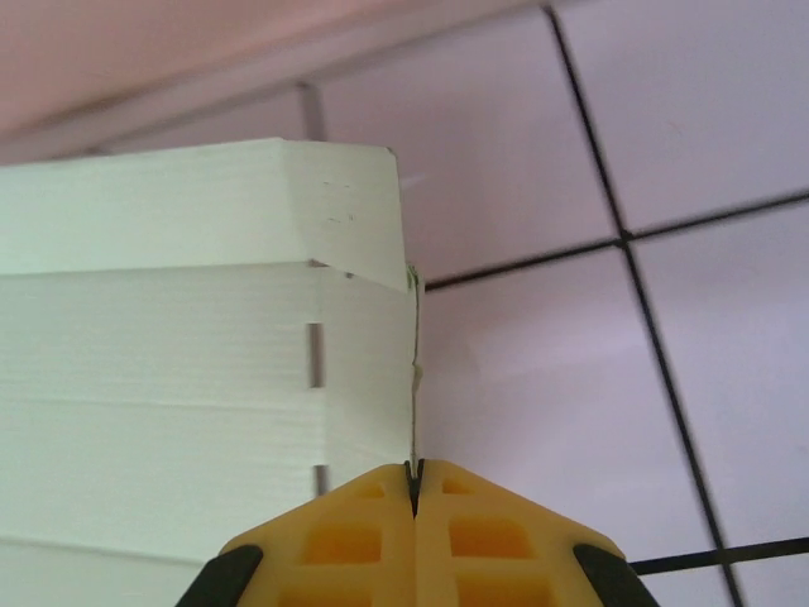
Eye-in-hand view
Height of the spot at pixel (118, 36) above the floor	0.018 m
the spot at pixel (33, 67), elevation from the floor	0.018 m
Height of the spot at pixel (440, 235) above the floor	0.000 m
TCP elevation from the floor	0.076 m
